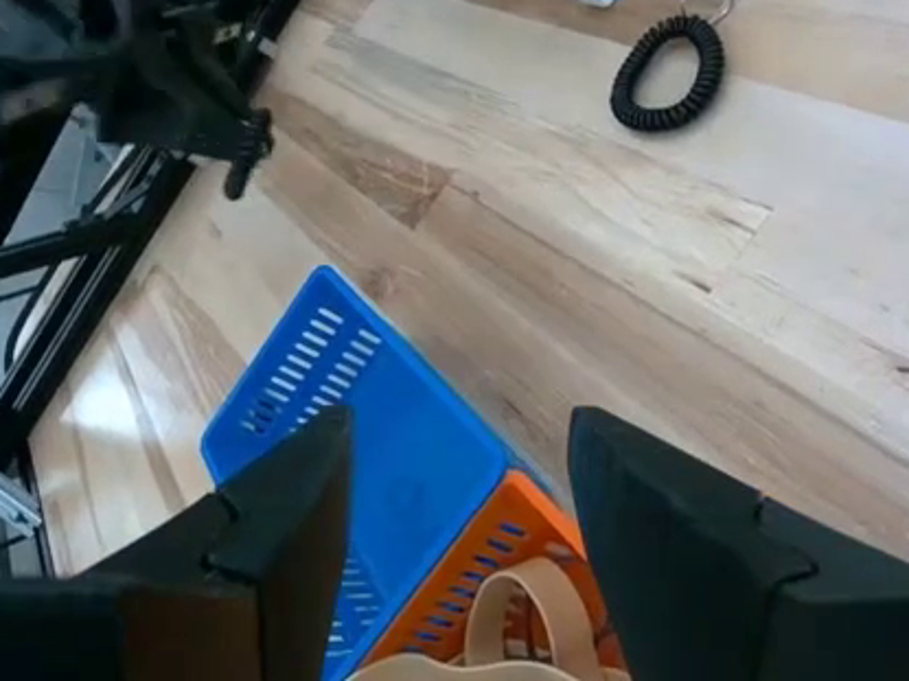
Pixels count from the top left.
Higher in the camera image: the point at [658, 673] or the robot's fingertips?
the robot's fingertips

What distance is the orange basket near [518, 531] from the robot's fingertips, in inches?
5.8 inches

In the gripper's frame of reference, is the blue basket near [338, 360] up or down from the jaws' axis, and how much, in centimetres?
9.5 centimetres down

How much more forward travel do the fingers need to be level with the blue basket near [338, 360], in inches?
9.4 inches

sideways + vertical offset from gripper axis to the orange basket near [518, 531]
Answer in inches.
1.2 inches right / 3.9 inches down

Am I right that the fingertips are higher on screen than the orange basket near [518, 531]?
yes

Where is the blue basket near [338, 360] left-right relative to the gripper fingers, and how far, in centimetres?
4.1 centimetres left

